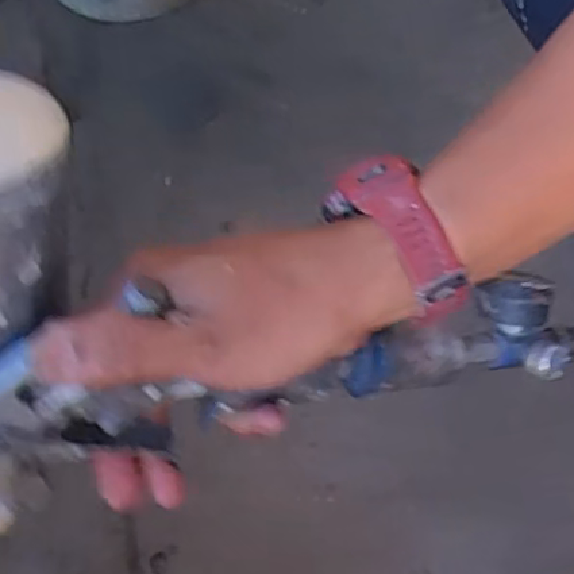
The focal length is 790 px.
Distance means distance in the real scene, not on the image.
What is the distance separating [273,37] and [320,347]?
2.452ft

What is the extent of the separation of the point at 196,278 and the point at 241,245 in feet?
0.077

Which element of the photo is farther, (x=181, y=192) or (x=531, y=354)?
(x=181, y=192)

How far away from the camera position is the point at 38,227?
0.954 ft

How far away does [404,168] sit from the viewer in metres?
0.335

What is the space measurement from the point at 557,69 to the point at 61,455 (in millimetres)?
256

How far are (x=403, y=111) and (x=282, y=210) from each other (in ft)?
0.590

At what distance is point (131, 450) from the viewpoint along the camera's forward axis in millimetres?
347

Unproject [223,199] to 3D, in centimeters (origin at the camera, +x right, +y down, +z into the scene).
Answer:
(-7.0, -10.0, 89.8)

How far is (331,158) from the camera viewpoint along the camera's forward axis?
898 millimetres

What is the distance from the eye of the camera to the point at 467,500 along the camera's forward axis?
0.740 metres

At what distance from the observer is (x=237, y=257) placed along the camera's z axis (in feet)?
1.022

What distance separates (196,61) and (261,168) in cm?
16.6

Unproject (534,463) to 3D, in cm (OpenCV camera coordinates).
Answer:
(23.4, 16.6, 73.9)

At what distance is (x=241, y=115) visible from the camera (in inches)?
36.73

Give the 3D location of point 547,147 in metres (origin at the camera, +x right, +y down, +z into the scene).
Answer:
(0.107, -0.057, 0.313)

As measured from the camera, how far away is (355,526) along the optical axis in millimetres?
746

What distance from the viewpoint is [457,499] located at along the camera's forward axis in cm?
74.3

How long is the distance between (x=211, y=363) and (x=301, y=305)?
40 mm
